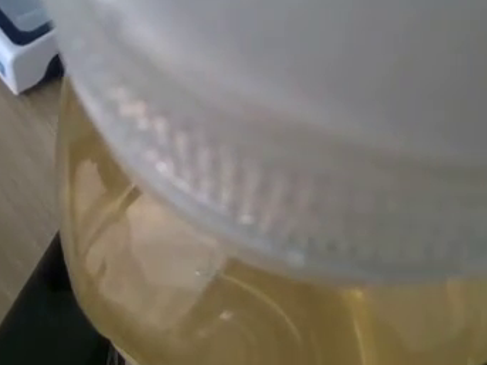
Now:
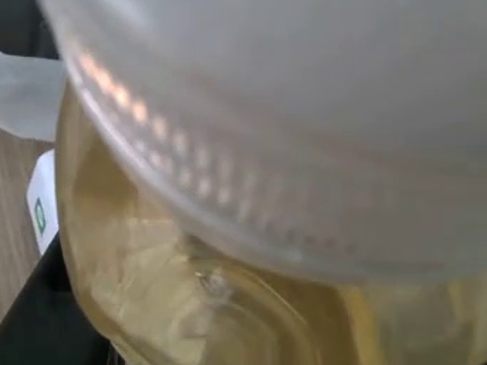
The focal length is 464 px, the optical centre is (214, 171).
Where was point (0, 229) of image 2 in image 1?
out of view
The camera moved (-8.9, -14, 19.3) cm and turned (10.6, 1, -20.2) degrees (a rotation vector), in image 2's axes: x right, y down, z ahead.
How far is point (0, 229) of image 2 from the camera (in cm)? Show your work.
In image 1: out of view, so can't triangulate
Estimated depth ≈ 25.1 cm
